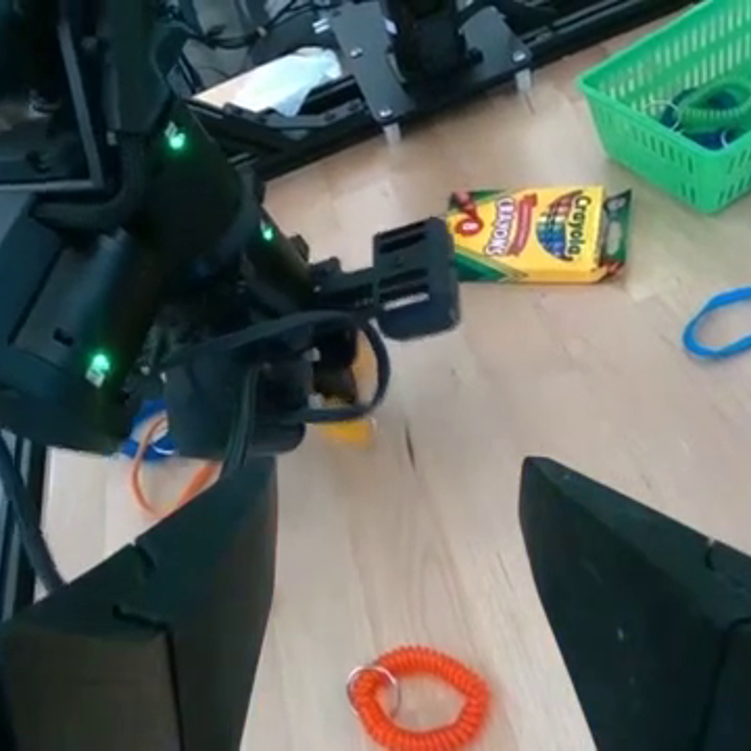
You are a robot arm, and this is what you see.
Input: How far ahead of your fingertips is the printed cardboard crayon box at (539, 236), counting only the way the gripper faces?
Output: 31.7cm along the approach axis.
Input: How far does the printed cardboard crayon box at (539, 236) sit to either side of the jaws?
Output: Close to 10.7cm right.
